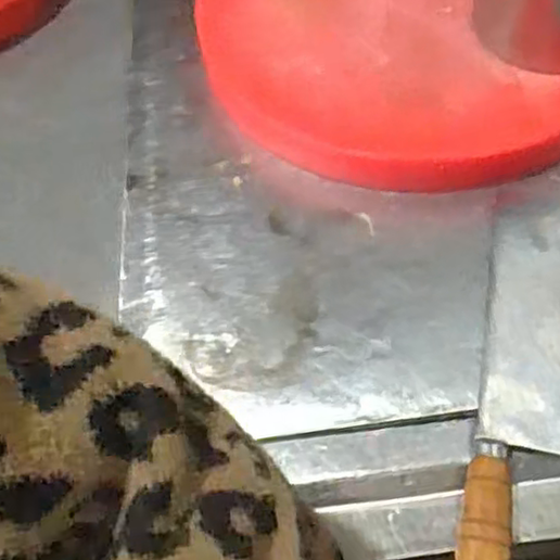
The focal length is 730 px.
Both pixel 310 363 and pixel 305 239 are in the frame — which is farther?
pixel 305 239

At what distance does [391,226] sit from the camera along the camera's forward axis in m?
0.571

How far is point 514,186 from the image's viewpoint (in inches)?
22.65

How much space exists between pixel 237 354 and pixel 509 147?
0.260 m

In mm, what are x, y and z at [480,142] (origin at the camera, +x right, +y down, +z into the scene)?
(156, -107, 553)

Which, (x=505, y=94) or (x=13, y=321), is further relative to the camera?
(x=505, y=94)

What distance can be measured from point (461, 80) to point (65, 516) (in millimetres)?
478

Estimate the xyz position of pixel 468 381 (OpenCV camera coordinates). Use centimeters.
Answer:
(12.9, 6.7, 49.9)

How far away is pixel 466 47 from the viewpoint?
0.598m

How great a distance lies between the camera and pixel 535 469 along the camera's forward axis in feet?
1.581

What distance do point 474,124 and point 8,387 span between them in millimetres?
444

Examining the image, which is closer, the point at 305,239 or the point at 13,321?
the point at 13,321

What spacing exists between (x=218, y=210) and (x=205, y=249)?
0.122 ft

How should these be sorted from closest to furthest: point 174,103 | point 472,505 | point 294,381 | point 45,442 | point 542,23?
point 45,442 → point 472,505 → point 294,381 → point 542,23 → point 174,103

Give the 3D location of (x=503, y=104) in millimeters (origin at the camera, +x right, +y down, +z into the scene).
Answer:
(178, -140, 563)

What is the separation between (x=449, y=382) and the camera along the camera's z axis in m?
0.500

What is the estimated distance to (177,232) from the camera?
23.12 inches

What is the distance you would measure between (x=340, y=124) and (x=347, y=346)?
18.1 cm

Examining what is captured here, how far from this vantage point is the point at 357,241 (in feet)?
1.859

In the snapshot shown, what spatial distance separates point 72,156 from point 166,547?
158.9 centimetres

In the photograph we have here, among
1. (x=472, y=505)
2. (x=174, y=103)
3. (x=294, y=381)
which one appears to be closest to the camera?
(x=472, y=505)

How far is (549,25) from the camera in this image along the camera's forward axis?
0.567m

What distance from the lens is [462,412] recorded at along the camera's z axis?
1.612 ft
